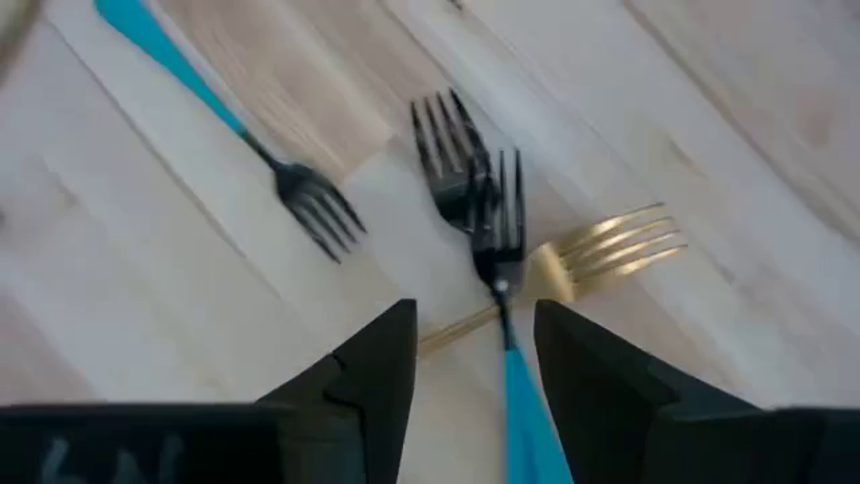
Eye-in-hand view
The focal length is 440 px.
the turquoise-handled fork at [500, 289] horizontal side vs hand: Right
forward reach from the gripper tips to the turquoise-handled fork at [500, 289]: 7.2 cm
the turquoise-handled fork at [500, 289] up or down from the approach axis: Down
